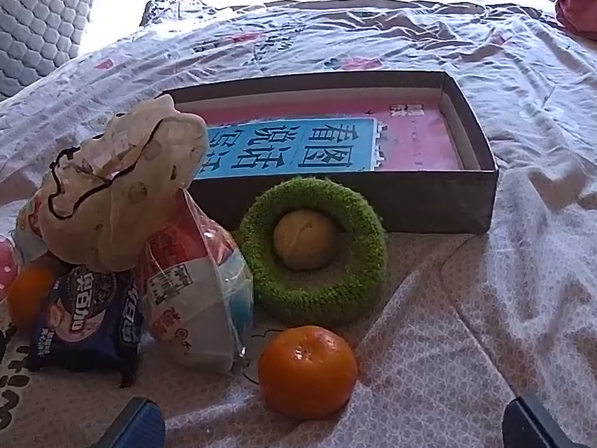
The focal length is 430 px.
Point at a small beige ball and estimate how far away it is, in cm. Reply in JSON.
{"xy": [307, 240], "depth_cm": 20.8}
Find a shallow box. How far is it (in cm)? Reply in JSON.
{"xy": [432, 179], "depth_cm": 21.8}
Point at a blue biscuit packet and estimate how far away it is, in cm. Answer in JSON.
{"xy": [90, 321], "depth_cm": 18.1}
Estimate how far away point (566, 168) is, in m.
0.284
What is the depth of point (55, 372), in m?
0.181
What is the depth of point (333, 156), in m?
0.308
